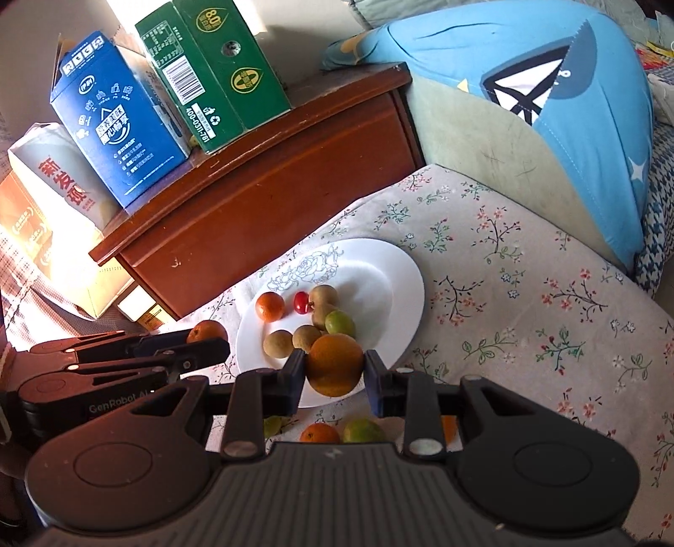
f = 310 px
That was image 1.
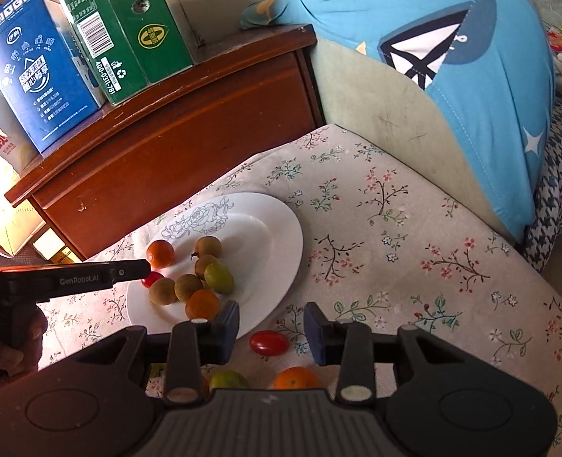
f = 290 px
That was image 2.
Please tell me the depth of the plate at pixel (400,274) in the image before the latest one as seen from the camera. about 29.9 cm
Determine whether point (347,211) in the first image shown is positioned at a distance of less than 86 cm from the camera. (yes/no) yes
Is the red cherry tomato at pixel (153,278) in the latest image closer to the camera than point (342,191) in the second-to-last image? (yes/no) yes
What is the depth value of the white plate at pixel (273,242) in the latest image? about 29.1 cm
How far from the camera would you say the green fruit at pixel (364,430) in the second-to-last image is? about 19.6 cm
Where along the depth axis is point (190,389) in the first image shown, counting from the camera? about 8.0 cm
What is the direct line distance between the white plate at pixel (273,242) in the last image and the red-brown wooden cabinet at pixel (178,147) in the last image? about 20.1 cm
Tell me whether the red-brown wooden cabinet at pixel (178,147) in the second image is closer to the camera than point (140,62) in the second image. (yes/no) no
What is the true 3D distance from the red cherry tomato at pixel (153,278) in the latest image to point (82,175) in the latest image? about 19.8 cm
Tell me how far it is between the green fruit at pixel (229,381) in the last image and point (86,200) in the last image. about 33.4 cm
